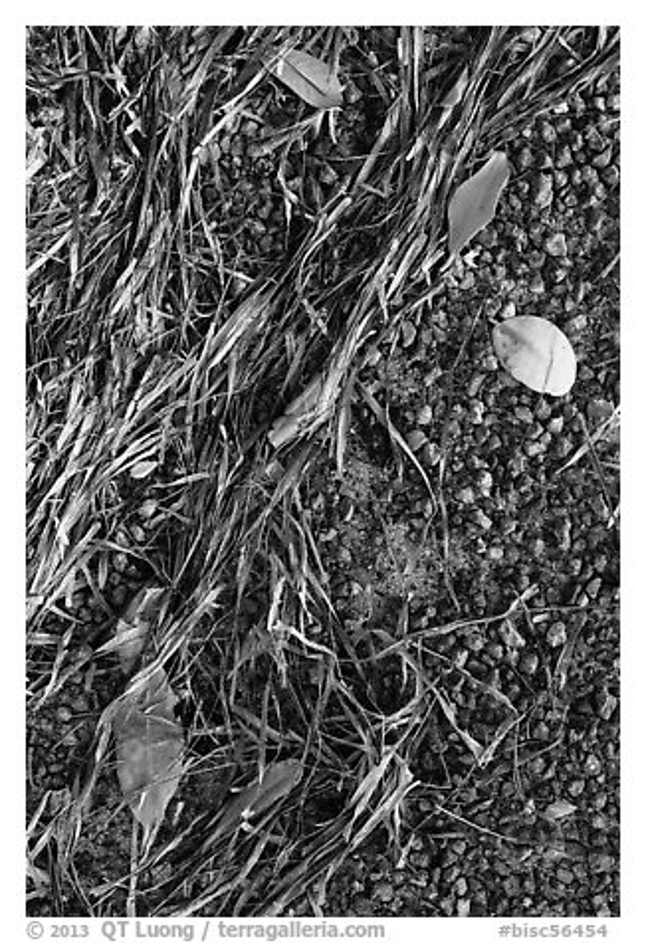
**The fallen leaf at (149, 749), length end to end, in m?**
around 0.108 m

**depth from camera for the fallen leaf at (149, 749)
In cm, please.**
The fallen leaf at (149, 749) sits about 90.8 cm away.

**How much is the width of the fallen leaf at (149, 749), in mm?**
Approximately 40 mm.

